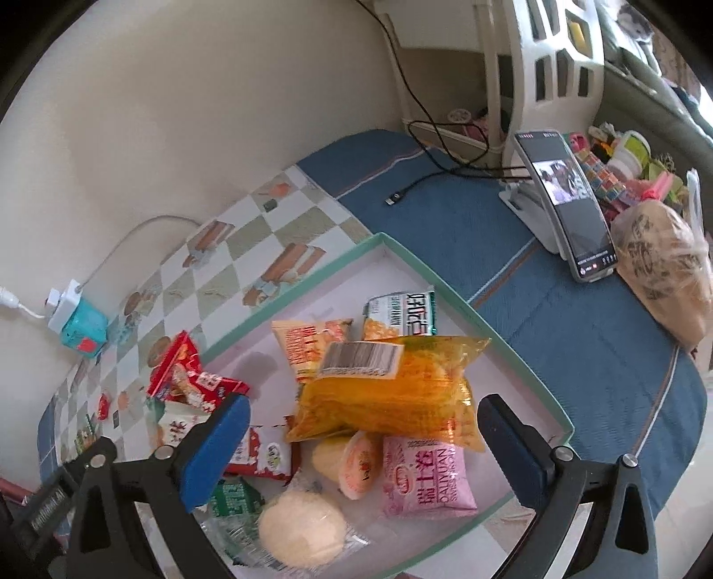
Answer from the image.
Which is closer to where the photo was taken from, the spot at 247,333 or the spot at 193,162?
The spot at 247,333.
Tell me the distance from the viewpoint to the spot at 424,409.
About 12.4 centimetres.
What's the camera's distance to the spot at 215,199?
About 39.8 centimetres.
How far would I have to move to get from the spot at 308,394 to the spot at 337,234 in a straight line?
About 20.1 centimetres.
Compute the norm of the vector from the spot at 193,162 to the spot at 247,333.
About 32.2 centimetres.
Where along the depth axis is the spot at 308,394, counting from the camera?
About 15.8 centimetres.
